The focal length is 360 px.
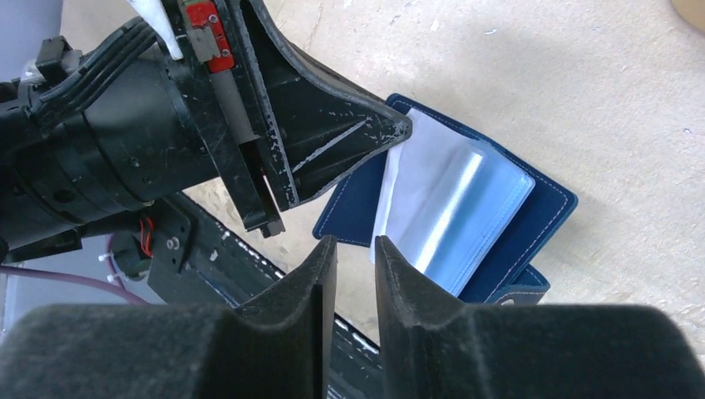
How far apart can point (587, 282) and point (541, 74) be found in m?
0.126

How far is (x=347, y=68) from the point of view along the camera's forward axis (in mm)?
271

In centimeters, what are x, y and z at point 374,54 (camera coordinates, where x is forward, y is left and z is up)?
(26.0, -1.1, 10.9)

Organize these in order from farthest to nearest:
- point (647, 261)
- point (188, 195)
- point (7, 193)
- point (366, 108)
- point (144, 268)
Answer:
point (144, 268) → point (188, 195) → point (647, 261) → point (366, 108) → point (7, 193)

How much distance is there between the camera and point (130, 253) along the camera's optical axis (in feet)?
1.397

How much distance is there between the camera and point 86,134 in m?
0.121

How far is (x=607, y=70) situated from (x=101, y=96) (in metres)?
0.238

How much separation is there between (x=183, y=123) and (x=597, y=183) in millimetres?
213

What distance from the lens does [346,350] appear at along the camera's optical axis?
0.301 metres

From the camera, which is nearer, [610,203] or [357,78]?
[610,203]

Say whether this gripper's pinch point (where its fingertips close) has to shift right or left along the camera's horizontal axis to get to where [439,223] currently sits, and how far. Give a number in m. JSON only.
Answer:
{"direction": "right", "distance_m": 0.046}

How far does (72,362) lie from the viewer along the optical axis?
0.103ft

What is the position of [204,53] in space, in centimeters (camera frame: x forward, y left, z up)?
(10.8, 4.7, 4.6)

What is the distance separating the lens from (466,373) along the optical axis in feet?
0.117

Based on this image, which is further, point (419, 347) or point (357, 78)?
point (357, 78)

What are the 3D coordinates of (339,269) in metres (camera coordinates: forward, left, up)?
(0.298, 0.016, -0.053)

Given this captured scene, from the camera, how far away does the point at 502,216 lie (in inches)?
7.03

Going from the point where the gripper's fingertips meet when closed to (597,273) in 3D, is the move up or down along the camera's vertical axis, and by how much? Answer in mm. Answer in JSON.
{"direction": "down", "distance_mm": 24}

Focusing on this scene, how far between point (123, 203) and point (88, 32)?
43.2 cm

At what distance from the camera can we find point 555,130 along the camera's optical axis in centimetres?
21.1

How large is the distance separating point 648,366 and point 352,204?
199 millimetres

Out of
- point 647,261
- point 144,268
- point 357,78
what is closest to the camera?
point 647,261

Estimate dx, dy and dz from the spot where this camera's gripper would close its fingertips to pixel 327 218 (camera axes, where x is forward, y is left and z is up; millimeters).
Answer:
(80, 19, 7)

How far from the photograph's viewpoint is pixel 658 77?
0.609 ft

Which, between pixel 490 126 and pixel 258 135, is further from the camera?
pixel 490 126

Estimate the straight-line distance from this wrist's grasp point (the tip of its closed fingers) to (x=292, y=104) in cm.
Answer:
6.4

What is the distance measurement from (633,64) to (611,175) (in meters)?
0.060
